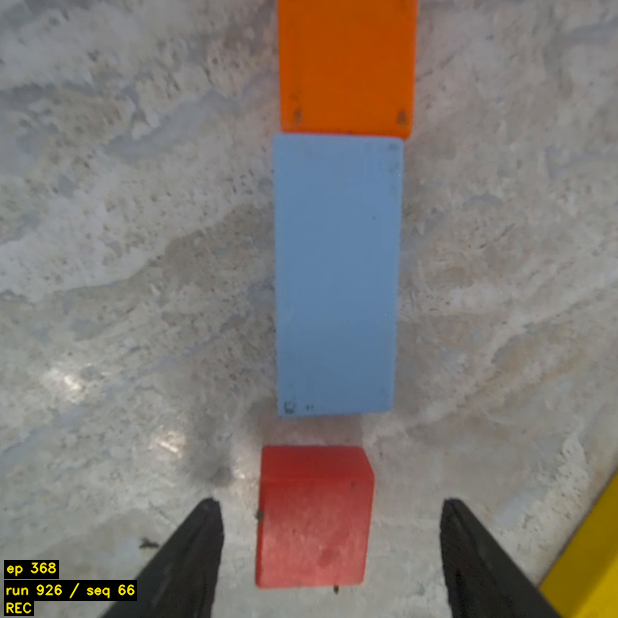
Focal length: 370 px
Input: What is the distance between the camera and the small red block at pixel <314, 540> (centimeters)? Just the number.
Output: 9.7
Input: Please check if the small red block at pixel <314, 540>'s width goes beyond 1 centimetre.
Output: yes
